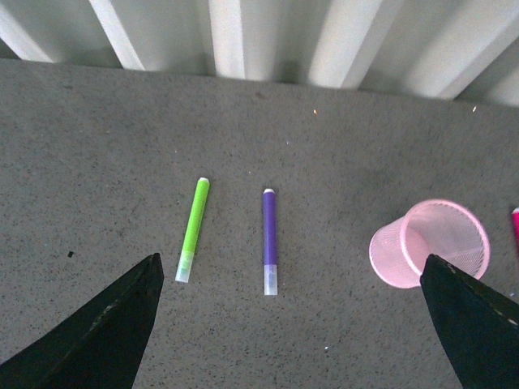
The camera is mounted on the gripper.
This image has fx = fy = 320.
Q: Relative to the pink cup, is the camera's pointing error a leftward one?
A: yes
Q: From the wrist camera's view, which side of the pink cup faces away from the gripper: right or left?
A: right
